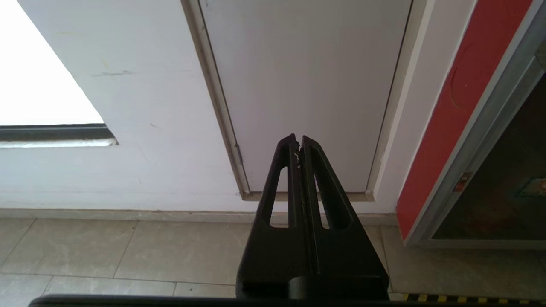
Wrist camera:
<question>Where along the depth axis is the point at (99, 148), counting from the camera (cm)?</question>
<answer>107.4 cm, roughly.</answer>
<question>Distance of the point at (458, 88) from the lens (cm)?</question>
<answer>It's 69.1 cm away.</answer>
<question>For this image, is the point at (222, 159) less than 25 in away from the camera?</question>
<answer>No</answer>
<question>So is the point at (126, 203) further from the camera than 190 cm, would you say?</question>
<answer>No</answer>
